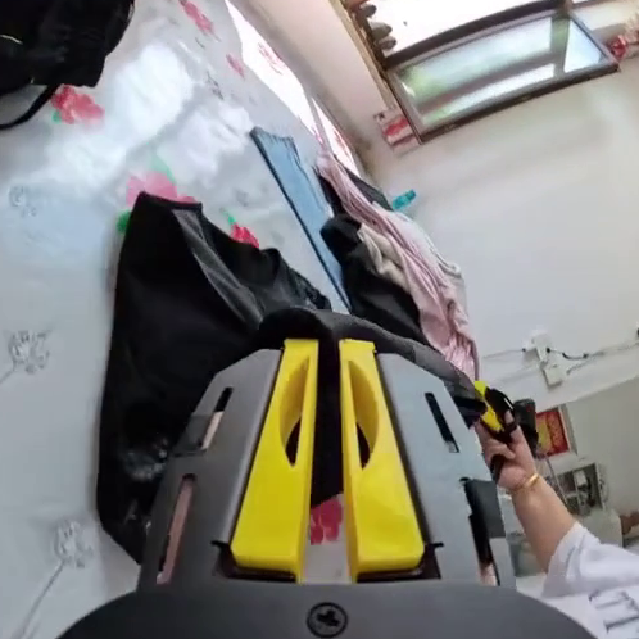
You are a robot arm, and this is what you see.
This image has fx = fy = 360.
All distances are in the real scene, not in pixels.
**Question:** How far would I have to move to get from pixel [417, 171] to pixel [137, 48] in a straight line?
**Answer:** 2.46 m

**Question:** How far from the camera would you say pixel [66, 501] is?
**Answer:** 0.22 m

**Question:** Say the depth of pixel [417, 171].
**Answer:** 2.64 m

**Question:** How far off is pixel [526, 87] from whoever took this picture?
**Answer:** 2.19 m

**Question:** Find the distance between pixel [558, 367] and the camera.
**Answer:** 2.09 m

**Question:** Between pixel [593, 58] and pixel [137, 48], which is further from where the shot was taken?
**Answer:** pixel [593, 58]

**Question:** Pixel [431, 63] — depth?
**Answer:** 2.31 m

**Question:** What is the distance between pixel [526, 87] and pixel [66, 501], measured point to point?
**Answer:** 3.29 m

